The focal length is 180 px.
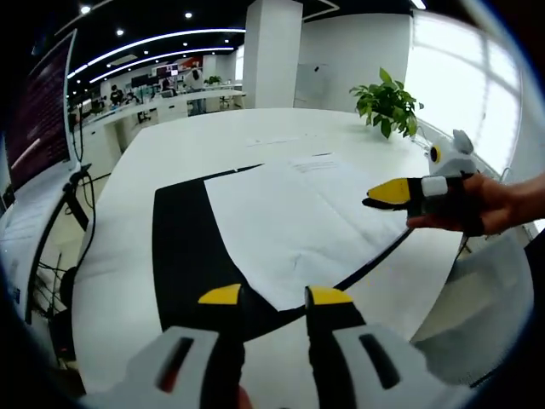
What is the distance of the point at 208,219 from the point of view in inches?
10.68

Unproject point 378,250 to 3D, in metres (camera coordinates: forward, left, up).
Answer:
(0.229, -0.154, -0.068)

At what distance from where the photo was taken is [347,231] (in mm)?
258

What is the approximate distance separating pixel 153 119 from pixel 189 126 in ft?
16.23

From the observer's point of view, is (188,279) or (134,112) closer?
(188,279)

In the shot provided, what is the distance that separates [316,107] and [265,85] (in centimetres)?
113.2

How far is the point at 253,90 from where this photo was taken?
2420mm

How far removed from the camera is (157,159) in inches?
17.06

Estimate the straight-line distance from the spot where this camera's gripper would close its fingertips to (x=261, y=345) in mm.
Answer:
89

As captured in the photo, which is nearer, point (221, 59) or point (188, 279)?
point (188, 279)

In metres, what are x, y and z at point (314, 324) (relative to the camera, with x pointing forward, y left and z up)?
(0.066, -0.018, -0.054)

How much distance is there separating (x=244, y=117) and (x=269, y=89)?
7.100ft

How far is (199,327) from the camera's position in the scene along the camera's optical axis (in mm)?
61

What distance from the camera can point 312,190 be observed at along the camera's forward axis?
1.100ft

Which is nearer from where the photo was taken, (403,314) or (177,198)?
(403,314)

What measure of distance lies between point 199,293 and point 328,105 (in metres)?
3.35

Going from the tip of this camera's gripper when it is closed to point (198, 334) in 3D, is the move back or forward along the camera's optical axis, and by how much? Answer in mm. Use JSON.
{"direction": "back", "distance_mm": 60}

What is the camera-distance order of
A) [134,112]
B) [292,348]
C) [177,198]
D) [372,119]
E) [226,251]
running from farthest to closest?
[134,112]
[372,119]
[177,198]
[226,251]
[292,348]

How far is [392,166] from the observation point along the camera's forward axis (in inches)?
19.75

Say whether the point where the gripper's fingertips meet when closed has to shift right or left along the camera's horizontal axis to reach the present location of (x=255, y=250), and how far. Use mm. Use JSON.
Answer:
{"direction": "left", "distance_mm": 28}

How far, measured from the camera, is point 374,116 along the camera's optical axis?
2.362 ft

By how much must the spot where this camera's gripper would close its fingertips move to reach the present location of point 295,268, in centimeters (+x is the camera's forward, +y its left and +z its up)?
(9.6, -2.2, -2.1)

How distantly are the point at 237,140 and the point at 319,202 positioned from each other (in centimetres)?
37.0

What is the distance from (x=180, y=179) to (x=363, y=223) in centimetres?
37.6

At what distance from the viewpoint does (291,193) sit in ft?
1.07

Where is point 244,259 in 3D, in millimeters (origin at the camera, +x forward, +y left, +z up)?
(220, 38, -70)

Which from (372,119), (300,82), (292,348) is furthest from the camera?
(300,82)
